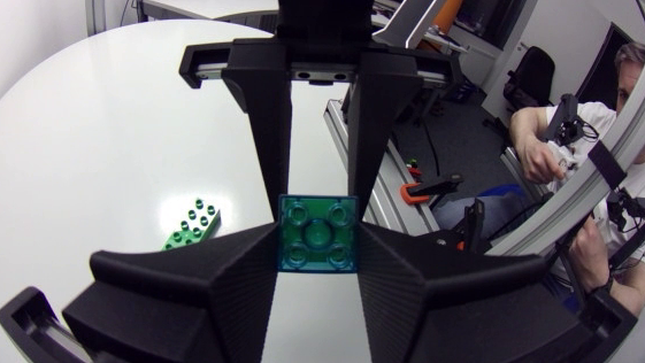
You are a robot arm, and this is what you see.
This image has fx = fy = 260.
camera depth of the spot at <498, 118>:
2.29 meters
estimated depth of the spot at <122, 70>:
0.40 meters
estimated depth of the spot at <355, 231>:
0.10 meters
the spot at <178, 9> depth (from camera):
0.70 meters
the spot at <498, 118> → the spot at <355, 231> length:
2.96 meters
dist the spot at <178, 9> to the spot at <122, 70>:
0.50 meters
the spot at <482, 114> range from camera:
2.44 meters
